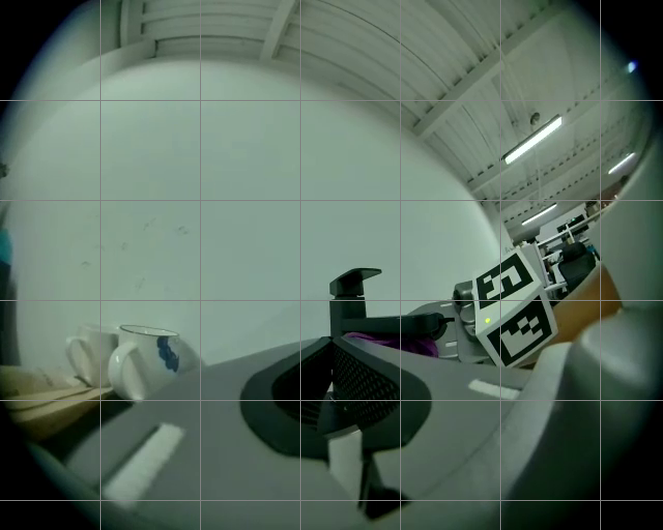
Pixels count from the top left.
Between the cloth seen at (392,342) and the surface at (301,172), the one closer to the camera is the cloth seen at (392,342).
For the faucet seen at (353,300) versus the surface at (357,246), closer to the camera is the faucet seen at (353,300).
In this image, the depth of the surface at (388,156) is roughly 682 mm.
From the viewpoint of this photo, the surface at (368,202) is 438 mm away.
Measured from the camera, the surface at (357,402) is 73 mm away.
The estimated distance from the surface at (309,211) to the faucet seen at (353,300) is 216 mm.
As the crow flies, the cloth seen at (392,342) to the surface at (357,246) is 248 mm.
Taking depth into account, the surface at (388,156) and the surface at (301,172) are 578 mm apart.
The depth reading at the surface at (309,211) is 328 mm.
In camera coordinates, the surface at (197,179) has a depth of 232 mm.
